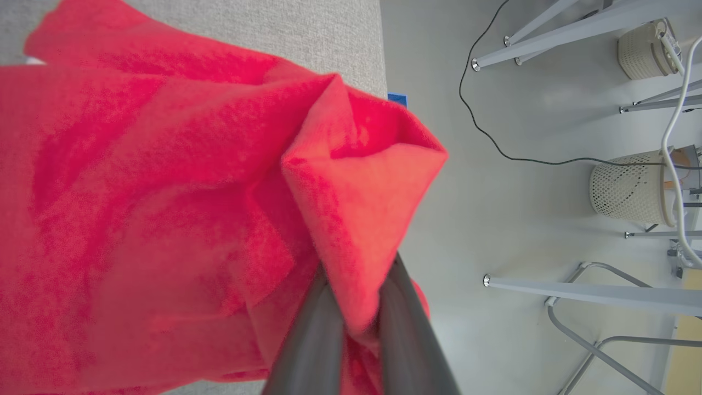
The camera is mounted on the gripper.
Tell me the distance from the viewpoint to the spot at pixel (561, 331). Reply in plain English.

About 1.177 metres.

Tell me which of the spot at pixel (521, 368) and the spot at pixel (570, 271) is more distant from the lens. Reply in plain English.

I think the spot at pixel (570, 271).

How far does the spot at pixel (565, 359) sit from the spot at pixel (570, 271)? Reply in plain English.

0.396 metres or so.

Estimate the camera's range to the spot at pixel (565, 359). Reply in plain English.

1.181 metres from the camera.

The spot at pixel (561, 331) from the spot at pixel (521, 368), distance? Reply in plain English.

I'd say 0.299 metres.

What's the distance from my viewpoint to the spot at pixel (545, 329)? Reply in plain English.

Close to 1.130 metres.

